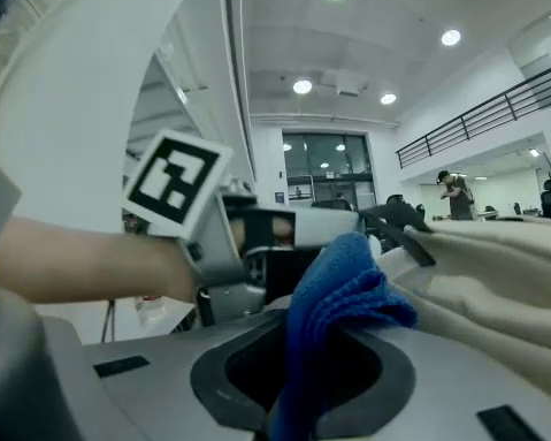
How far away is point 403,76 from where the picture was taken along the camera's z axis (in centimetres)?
359.7

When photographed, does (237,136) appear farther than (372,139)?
No

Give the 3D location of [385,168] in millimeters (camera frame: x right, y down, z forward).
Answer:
(4048, -1985, 5491)

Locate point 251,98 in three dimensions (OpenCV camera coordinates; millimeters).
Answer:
(-941, -4091, 5243)

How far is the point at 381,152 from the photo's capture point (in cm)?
554.2

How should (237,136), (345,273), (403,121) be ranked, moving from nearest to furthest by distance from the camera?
1. (345,273)
2. (237,136)
3. (403,121)

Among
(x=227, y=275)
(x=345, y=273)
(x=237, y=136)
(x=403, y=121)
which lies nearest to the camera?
(x=345, y=273)

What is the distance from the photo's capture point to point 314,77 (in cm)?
440.6

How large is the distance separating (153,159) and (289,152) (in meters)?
6.183

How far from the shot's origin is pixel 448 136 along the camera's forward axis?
333.4 cm

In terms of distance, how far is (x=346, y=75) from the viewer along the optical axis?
405.4cm

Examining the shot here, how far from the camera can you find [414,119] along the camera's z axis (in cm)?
448.0

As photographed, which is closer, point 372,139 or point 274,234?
point 274,234

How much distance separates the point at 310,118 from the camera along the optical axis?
5419mm

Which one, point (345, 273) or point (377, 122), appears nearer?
point (345, 273)

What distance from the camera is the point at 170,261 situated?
116mm

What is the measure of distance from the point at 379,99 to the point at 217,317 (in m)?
7.311

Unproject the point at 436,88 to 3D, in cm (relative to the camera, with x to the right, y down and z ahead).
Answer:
(494.3, -442.4, 328.0)

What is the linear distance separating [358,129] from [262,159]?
3.767 meters

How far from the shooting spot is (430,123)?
3.850m

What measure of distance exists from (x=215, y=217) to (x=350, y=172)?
21.502 ft

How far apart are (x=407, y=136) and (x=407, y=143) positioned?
0.888ft

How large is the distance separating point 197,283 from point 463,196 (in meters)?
3.623
